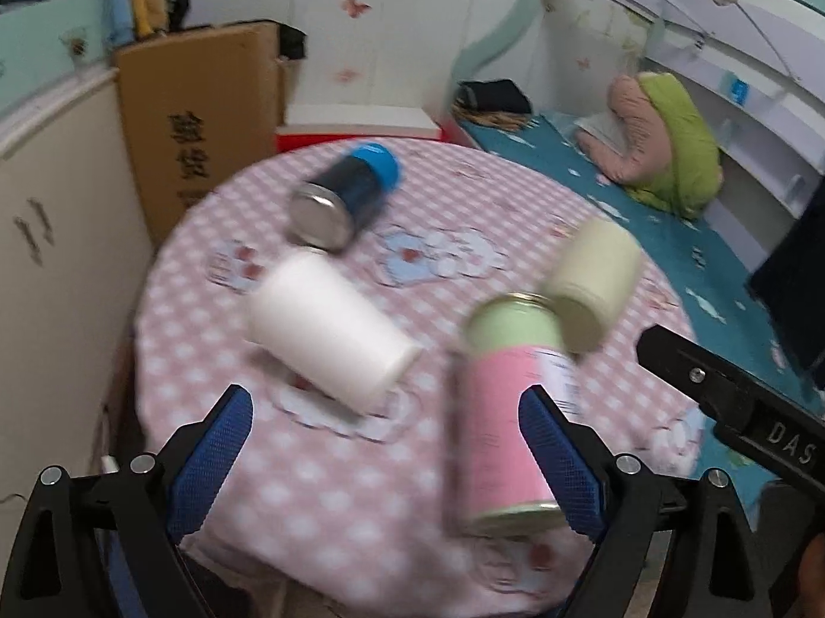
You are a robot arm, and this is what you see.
Query: Which of the white paper cup at (307, 315) or the dark can at (330, 208) could the wrist camera touch with a longer straight move?
Result: The dark can.
Query: Suppose the white paper cup at (307, 315) leans over sideways onto the pink-labelled can at (514, 338). Which side of the white paper cup at (307, 315) should be propped, left or right, camera's view?
Result: Right.
Query: When rendering a z-buffer whose values increase with distance from the camera, which has the larger value, the white paper cup at (307, 315) or the blue lid at (383, 163)?
Result: The blue lid.
Query: Suppose you skip the pink-labelled can at (514, 338) except when it is nearer the camera than the blue lid at (383, 163). Do you skip the pink-labelled can at (514, 338)?
Result: No.
Query: Which way would a fan aimed from the pink-labelled can at (514, 338) at the white paper cup at (307, 315) push the air, right or left as seen by the camera?
Result: Left.
Query: Would the part of the cardboard box at (198, 93) be in the half of this photo touching the neighbouring image if the neighbour went on the right?
Result: No.
